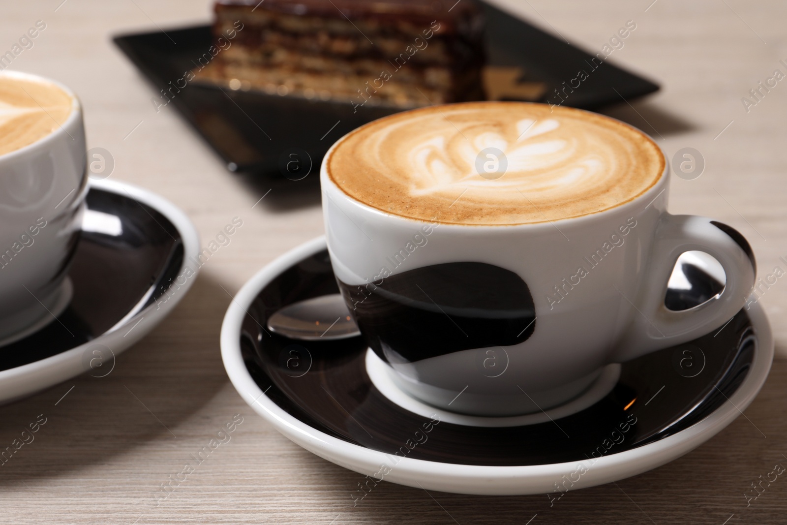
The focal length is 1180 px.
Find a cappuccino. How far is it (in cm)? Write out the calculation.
Position in the image: (495, 163)
Edge pixels: (327, 165), (663, 163)
Size in pixels = sqrt((663 - 327)^2 + (165 - 163)^2) = 336 px
True size: about 9.6 cm
Depth = focal length * true size / size in pixels = 1180 * 9.6 / 336 = 33.7 cm
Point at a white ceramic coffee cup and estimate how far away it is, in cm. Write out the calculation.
Position in the image: (553, 287)
Edge pixels: (346, 296), (748, 290)
Size in pixels = sqrt((748 - 346)^2 + (296 - 290)^2) = 402 px
True size: about 11.1 cm
Depth = focal length * true size / size in pixels = 1180 * 11.1 / 402 = 32.6 cm
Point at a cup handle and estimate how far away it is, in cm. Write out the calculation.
Position in the image: (659, 274)
Edge pixels: (624, 360), (730, 227)
Size in pixels = sqrt((730 - 624)^2 + (360 - 227)^2) = 170 px
True size: about 4.7 cm
Depth = focal length * true size / size in pixels = 1180 * 4.7 / 170 = 32.6 cm
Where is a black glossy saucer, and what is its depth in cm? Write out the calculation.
Position in the image: (466, 452)
Edge pixels: (234, 381), (738, 413)
Size in pixels = sqrt((738 - 234)^2 + (413 - 381)^2) = 505 px
True size: about 14.2 cm
Depth = focal length * true size / size in pixels = 1180 * 14.2 / 505 = 33.2 cm
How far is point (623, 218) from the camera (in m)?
0.31
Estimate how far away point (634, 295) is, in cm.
33.2
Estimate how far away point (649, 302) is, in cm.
33.5
